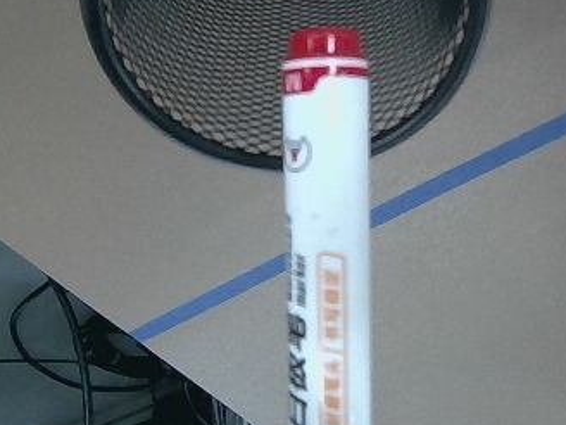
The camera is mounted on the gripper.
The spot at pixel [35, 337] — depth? Depth: 170.0 cm.
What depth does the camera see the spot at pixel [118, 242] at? Estimated at 38.1 cm.
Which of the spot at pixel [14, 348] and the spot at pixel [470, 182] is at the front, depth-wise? It looks like the spot at pixel [470, 182] is nearer.
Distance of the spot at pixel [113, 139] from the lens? It's 33.6 cm away.
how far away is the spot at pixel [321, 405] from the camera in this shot Roughly 12.8 cm.
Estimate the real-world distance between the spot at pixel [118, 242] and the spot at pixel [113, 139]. Somewhere around 6.4 cm.
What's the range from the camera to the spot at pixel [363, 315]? Maybe 12.8 cm.
